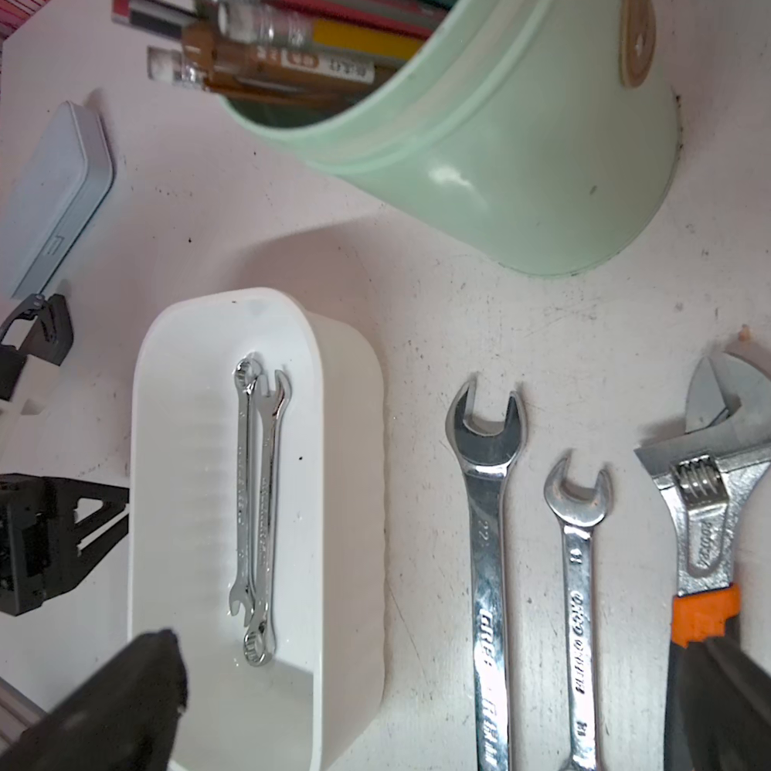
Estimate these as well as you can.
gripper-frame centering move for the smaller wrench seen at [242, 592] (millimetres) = 139 left, 196 down
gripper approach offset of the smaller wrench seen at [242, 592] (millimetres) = 191
